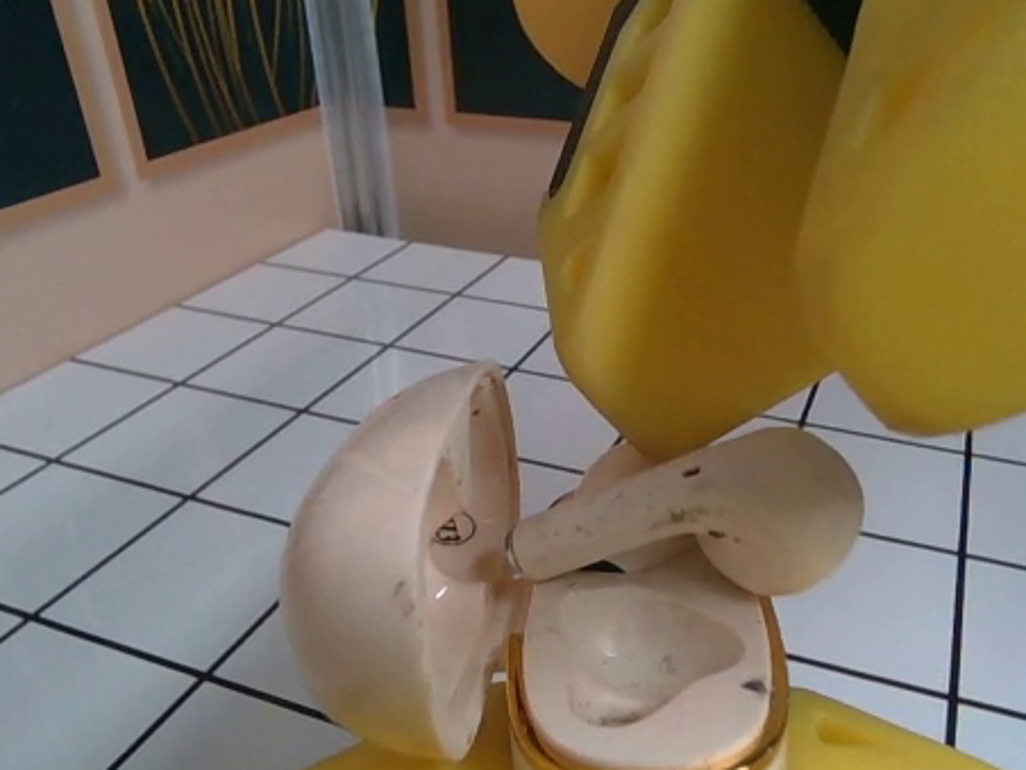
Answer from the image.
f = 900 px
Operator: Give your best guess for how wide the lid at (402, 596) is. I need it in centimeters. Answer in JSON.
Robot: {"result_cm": 2.0}
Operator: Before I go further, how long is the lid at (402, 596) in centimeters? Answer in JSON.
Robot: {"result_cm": 3.1}
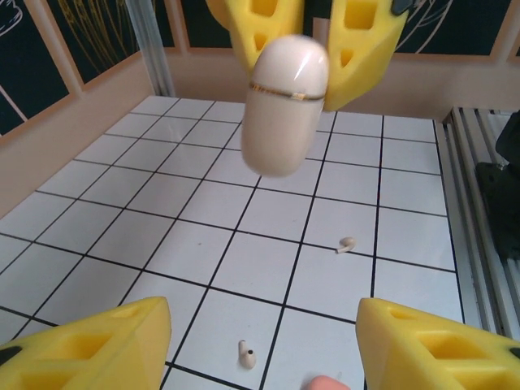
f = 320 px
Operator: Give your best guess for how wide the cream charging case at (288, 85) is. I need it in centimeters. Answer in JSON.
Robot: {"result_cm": 2.3}
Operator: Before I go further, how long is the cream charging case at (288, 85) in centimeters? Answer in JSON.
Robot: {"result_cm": 4.3}
